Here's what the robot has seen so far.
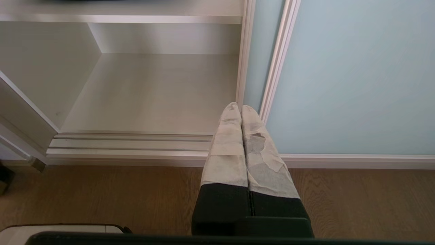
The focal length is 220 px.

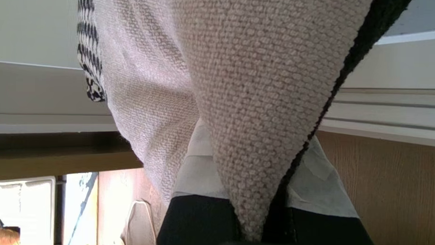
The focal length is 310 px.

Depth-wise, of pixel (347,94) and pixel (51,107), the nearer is pixel (51,107).
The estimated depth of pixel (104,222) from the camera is 2.135 m.
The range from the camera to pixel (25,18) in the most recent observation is 0.503 m.
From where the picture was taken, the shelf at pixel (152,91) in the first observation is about 0.915 m away.
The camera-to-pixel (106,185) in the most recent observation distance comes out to 2.129 m.
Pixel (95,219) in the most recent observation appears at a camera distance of 2.269 m.
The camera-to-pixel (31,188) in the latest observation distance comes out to 2.603 m.
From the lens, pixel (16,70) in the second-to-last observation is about 0.642 m away.
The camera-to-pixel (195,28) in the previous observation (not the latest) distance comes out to 0.953 m.
